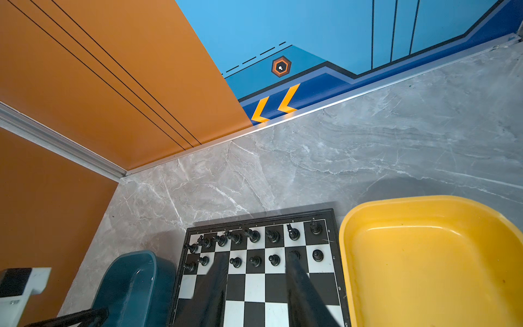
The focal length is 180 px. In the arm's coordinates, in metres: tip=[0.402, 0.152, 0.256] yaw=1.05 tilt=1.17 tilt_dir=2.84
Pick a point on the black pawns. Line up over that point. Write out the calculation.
Black pawns: pixel (273, 259)
Where the gripper would land: (325, 289)
Error right in the picture ~ -0.067 m
Error up in the picture ~ 0.038 m
Picture right, in the arm's axes = (cos(yaw), sin(yaw)) = (cos(1.05), sin(1.05)) = (0.498, 0.867)
Picture up, in the arm's axes = (-sin(yaw), cos(yaw)) = (-0.867, 0.498)
Move = error right * picture right + error up * picture up = -0.067 * (0.498, 0.867) + 0.038 * (-0.867, 0.498) = (-0.066, -0.039) m
Target = tip + move = (0.402, 0.152) + (-0.066, -0.039) = (0.336, 0.113) m
Length of the move = sqrt((-0.066)**2 + (-0.039)**2) = 0.077 m
Lined up already (within 0.02 m)? 0.077 >= 0.02, so no
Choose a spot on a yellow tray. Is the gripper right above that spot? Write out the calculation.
Yellow tray: pixel (424, 254)
Where the gripper would land: (325, 289)
Error right in the picture ~ 0.129 m
Error up in the picture ~ 0.032 m
Picture right, in the arm's axes = (cos(yaw), sin(yaw)) = (cos(1.05), sin(1.05)) = (0.498, 0.867)
Picture up, in the arm's axes = (-sin(yaw), cos(yaw)) = (-0.867, 0.498)
Move = error right * picture right + error up * picture up = 0.129 * (0.498, 0.867) + 0.032 * (-0.867, 0.498) = (0.036, 0.128) m
Target = tip + move = (0.402, 0.152) + (0.036, 0.128) = (0.438, 0.280) m
Length of the move = sqrt(0.036**2 + 0.128**2) = 0.133 m
Lined up (within 0.02 m)? 0.133 >= 0.02, so no
